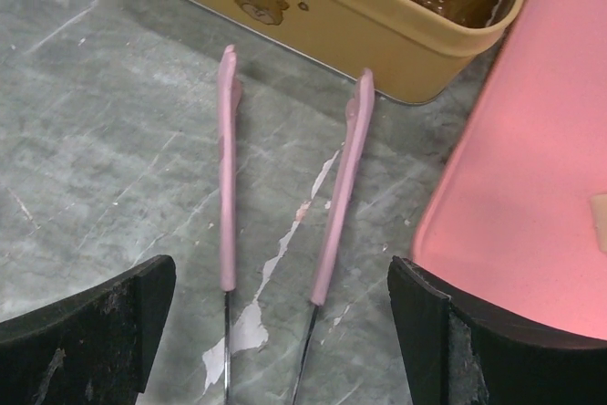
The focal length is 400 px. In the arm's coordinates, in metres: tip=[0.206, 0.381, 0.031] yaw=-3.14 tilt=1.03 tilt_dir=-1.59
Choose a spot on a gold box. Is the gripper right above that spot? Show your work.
Gold box: at (384, 36)
Spot straight below the gripper: (280, 268)
Offset right in the picture ≈ 0.038 m
Offset up in the picture ≈ 0.085 m
Picture right, in the arm's axes = (cos(yaw), sin(yaw)) = (cos(-3.14), sin(-3.14)) = (-1.000, -0.002)
Picture up, in the arm's axes = (-sin(yaw), cos(yaw)) = (0.002, -1.000)
Move = offset right * picture right + offset up * picture up = 0.038 * (-1.000, -0.002) + 0.085 * (0.002, -1.000) = (-0.038, -0.085) m
Goal = tip + move = (0.206, 0.381) + (-0.038, -0.085) = (0.168, 0.296) m
Length of the move = sqrt((-0.038)^2 + (-0.085)^2) = 0.093 m
Lined up (within 0.02 m)? 0.093 >= 0.02, so no
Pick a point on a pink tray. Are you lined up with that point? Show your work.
Pink tray: at (560, 143)
Spot straight below the gripper: (280, 268)
Offset right in the picture ≈ 0.133 m
Offset up in the picture ≈ 0.059 m
Picture right, in the arm's axes = (cos(yaw), sin(yaw)) = (cos(-3.14), sin(-3.14)) = (-1.000, -0.002)
Picture up, in the arm's axes = (-sin(yaw), cos(yaw)) = (0.002, -1.000)
Move = offset right * picture right + offset up * picture up = 0.133 * (-1.000, -0.002) + 0.059 * (0.002, -1.000) = (-0.133, -0.059) m
Goal = tip + move = (0.206, 0.381) + (-0.133, -0.059) = (0.073, 0.322) m
Length of the move = sqrt((-0.133)^2 + (-0.059)^2) = 0.145 m
Lined up (within 0.02 m)? 0.145 >= 0.02, so no
